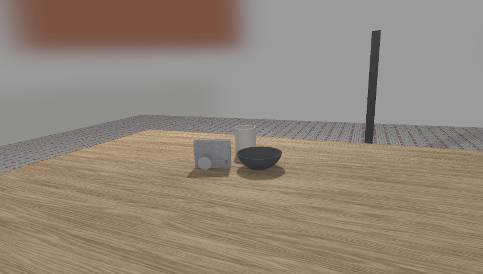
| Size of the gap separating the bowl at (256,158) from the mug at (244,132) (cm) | 4.1 |
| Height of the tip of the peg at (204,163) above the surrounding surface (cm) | 3.4 |
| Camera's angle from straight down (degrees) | 77 |
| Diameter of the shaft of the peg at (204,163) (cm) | 4.1 |
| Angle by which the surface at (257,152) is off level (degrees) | 60 |
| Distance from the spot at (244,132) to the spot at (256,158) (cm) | 10.3 |
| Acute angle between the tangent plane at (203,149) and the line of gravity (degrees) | 0 |
